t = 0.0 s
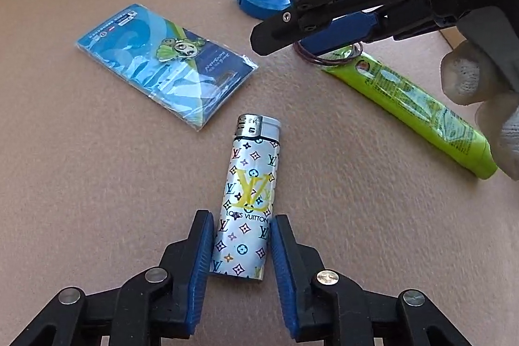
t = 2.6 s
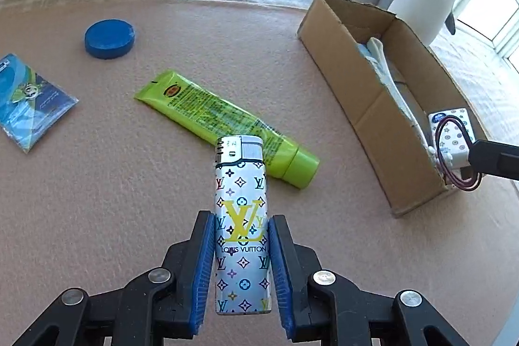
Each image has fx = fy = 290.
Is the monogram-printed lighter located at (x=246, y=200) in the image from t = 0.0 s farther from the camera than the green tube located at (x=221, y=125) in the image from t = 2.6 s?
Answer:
No.
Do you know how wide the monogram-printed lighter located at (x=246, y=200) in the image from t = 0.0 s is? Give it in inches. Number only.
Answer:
0.9
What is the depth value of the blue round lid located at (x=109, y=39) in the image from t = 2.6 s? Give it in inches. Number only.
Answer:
9.3
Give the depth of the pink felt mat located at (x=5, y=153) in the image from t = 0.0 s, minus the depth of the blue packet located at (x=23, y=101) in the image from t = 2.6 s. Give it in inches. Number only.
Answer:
-2.3
